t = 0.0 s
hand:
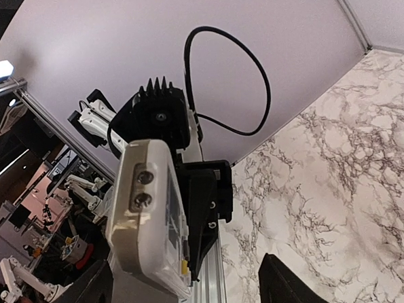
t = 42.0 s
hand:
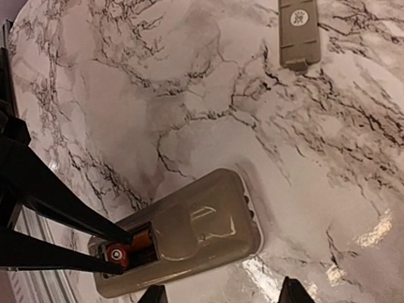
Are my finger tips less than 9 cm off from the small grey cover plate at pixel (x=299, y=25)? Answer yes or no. no
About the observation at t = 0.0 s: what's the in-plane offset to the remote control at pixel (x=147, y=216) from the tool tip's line Move 1.2 cm to the left and 4.1 cm up.
